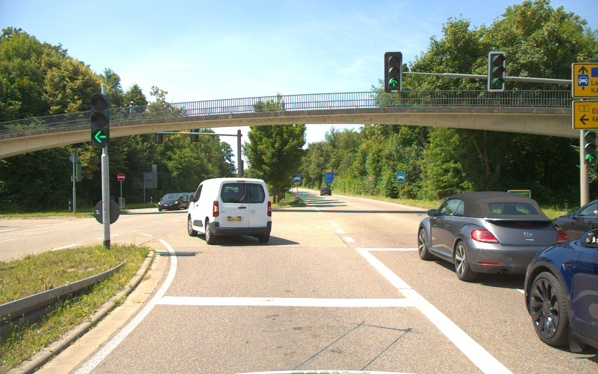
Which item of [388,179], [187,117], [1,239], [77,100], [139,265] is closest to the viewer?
[139,265]

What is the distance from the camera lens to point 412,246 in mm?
13910

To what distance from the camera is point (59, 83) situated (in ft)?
178

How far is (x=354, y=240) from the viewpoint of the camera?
15521 mm

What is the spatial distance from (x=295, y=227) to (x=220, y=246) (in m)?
7.11

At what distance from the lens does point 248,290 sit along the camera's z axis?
25.0 feet

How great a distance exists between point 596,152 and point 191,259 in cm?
2367

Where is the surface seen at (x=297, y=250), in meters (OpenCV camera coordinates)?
(-0.17, 1.61, 12.85)

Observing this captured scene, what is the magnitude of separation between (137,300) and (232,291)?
1.38 m

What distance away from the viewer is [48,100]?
172ft

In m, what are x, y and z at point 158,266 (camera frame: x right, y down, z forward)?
(-2.89, 1.56, 10.04)

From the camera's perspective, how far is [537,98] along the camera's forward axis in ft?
103

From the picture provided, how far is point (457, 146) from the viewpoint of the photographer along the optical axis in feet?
133

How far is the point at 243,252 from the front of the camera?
40.2 ft

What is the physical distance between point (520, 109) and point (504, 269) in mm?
23618

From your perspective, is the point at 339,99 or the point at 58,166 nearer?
the point at 339,99

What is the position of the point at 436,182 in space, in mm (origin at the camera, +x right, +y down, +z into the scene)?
(11376, -106, 43008)

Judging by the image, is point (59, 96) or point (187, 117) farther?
point (59, 96)

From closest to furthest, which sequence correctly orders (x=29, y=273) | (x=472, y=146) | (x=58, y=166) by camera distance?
1. (x=29, y=273)
2. (x=472, y=146)
3. (x=58, y=166)

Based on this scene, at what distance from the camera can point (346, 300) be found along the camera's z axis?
22.6 ft

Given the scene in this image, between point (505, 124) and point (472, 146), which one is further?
point (472, 146)

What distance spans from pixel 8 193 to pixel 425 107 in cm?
3665

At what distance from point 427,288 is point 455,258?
5.39 ft
